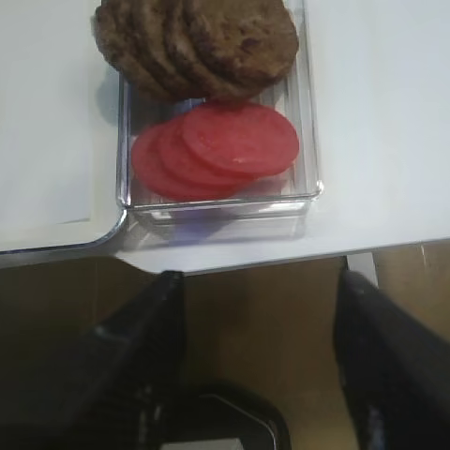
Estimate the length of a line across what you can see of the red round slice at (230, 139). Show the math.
Physical size ≈ 8.3 cm
Edge pixels: (182, 138), (298, 141)
Apparent size = sqrt((298 - 182)^2 + (141 - 138)^2) = 116 px
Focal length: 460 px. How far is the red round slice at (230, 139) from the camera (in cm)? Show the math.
Depth = focal length * physical size / apparent size = 460 * 8.3 / 116 = 32.9 cm
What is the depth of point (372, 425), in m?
0.089
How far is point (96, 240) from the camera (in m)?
0.311
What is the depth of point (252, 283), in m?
1.119
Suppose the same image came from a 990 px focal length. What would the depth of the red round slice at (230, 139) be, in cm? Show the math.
Depth = focal length * physical size / apparent size = 990 * 8.3 / 116 = 70.8 cm
